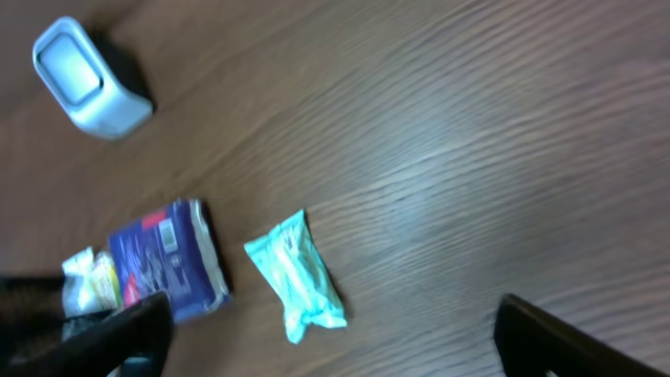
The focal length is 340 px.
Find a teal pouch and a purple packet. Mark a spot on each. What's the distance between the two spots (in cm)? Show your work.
Teal pouch: at (283, 252), depth ≈ 37.7 cm
Purple packet: at (163, 251), depth ≈ 39.4 cm
Gap across the image ≈ 14.2 cm
Depth gap = 39.4 - 37.7 = 1.7 cm
Straight-line distance = √(gap across the image² + depth gap²) = √(14.2² + 1.7²) = 14.3 cm
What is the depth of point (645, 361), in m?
0.29
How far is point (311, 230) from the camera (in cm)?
39.3
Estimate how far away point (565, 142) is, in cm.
30.8
